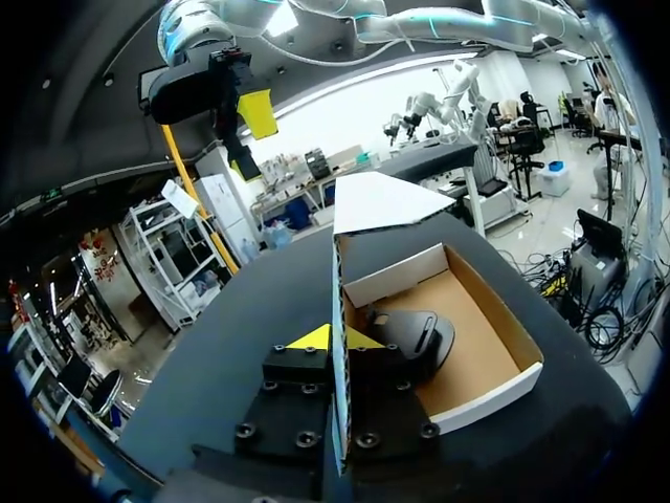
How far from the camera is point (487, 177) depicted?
153.9cm

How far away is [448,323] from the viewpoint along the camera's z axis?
0.576ft

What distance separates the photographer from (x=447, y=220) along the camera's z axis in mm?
385

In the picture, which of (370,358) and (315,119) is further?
(315,119)

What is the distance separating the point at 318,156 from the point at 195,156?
2949 mm

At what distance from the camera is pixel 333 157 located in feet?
14.711

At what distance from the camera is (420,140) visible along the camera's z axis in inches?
147.83

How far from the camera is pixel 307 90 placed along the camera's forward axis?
12.265 ft

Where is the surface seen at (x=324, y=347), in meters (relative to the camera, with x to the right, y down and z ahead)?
(-0.005, 0.043, 0.087)

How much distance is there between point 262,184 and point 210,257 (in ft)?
7.752

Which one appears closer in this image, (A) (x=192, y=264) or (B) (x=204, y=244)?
(A) (x=192, y=264)

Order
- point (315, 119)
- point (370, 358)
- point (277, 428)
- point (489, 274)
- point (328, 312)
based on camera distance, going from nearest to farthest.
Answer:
point (277, 428)
point (370, 358)
point (489, 274)
point (328, 312)
point (315, 119)

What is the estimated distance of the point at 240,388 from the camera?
22.2 cm

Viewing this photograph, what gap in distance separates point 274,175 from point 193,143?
6.937 feet

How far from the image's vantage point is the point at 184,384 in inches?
10.13

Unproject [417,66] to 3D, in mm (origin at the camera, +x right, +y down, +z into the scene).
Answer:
(1844, -4117, 3581)

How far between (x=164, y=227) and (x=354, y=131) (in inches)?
161.89
